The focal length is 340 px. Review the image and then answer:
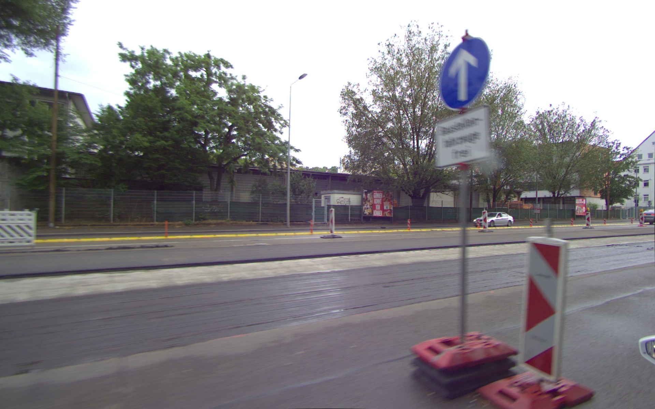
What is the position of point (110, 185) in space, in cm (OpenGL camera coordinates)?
(-1452, 134, -2220)

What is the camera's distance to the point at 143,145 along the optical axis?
22988mm

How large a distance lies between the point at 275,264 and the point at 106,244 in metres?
6.00

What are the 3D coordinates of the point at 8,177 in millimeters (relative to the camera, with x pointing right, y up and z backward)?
(-19339, 1689, -20204)

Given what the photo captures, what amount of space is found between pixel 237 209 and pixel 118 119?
32.2ft

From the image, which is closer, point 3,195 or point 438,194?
point 3,195

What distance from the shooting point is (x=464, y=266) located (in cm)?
836

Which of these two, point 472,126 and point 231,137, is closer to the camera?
point 472,126

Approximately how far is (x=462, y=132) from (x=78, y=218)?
25.4m

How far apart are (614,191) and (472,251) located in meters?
67.7

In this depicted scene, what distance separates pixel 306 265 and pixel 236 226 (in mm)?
15876

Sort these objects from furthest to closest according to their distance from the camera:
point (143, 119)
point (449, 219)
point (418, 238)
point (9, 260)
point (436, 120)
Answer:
point (449, 219) → point (143, 119) → point (418, 238) → point (9, 260) → point (436, 120)

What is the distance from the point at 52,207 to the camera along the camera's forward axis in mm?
20206

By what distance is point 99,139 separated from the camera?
20886mm

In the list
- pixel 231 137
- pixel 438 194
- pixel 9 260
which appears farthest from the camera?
pixel 438 194

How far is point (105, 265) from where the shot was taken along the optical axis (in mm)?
7113

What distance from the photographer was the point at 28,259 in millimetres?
7423

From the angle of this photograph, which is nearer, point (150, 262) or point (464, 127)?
point (464, 127)

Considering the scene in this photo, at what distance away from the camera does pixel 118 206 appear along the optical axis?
22.6 meters

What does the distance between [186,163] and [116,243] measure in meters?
14.2

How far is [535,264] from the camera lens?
2729 millimetres

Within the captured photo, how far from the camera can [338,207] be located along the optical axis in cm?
3100

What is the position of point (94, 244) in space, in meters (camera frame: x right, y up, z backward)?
(-7.18, -1.11, -10.25)
